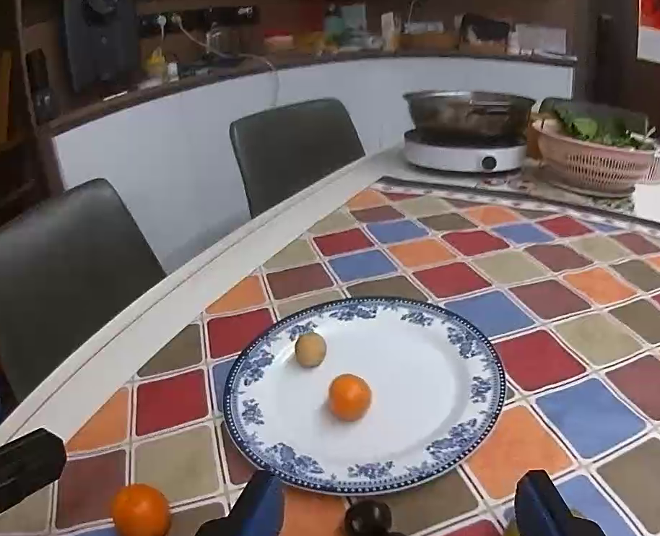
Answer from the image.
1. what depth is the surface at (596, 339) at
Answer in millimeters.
356 mm.
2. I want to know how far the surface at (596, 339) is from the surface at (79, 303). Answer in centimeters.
86 cm.
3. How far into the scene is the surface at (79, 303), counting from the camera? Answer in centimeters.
78 cm.
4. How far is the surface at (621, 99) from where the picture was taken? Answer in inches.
72 in.
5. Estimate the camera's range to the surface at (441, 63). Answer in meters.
1.86 m.
